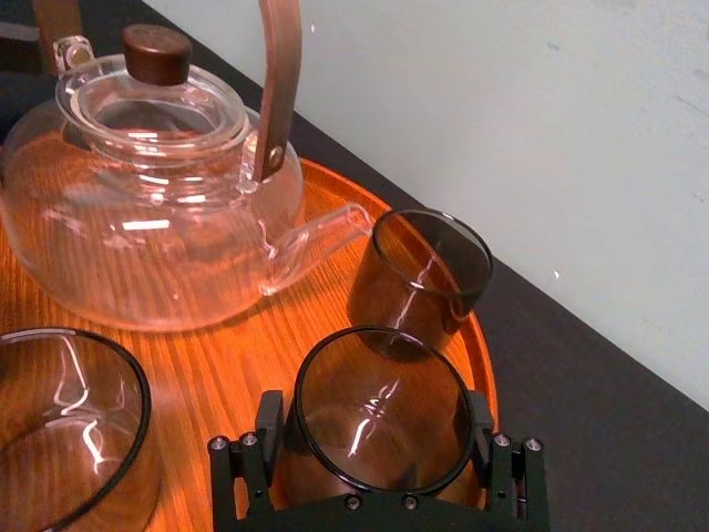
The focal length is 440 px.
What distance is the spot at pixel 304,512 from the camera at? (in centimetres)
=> approx. 11.8 cm
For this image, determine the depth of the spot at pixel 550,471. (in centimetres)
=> approx. 22.4 cm
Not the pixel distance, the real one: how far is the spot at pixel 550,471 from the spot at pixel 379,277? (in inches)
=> approx. 5.3 in
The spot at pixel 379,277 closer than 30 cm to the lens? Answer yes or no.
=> yes
